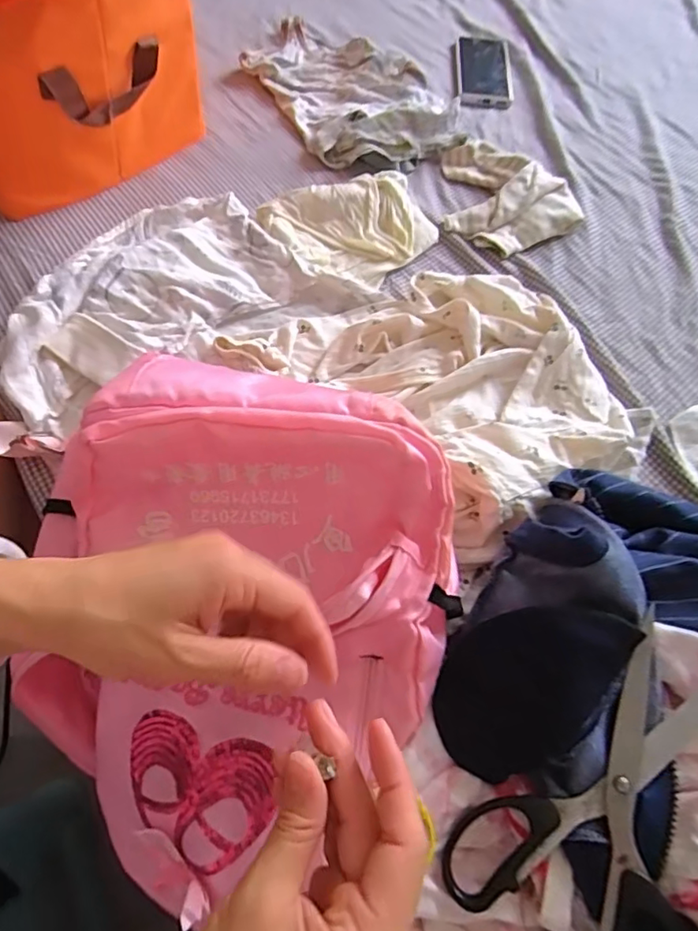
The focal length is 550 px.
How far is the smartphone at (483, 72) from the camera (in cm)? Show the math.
Edges: (483, 37), (483, 108)
Real size across the view ≈ 10.3 cm
Size in pixels = 108 - 37 = 71 px
Distance = focal length · real size / size in pixels = 550 · 10.3 / 71 = 79.8 cm
